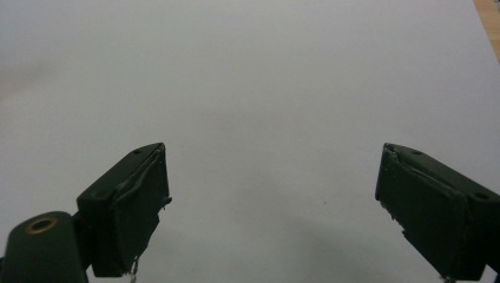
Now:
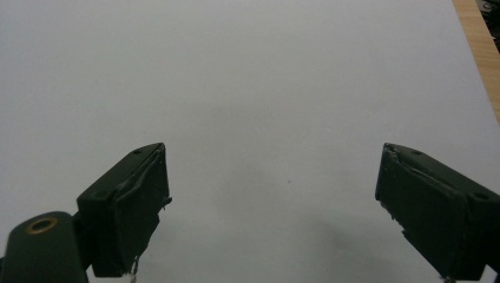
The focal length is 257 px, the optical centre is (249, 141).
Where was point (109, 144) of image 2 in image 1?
hidden
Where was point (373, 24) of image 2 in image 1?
[402, 45]
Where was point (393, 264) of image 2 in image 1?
out of view
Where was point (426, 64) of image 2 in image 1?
[458, 87]
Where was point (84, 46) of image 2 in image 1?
[121, 57]
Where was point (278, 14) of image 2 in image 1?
[308, 32]
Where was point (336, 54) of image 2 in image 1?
[367, 75]
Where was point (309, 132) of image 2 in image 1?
[343, 153]
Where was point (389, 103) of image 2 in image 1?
[422, 126]
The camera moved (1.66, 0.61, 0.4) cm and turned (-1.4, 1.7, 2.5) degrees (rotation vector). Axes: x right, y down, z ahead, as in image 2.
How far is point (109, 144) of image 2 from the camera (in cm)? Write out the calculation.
Same point in image 1: hidden, so can't triangulate
Depth by eye ≈ 15.1 cm
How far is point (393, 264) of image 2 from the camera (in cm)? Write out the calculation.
Same point in image 1: out of view, so can't triangulate
Depth by eye ≈ 11.2 cm
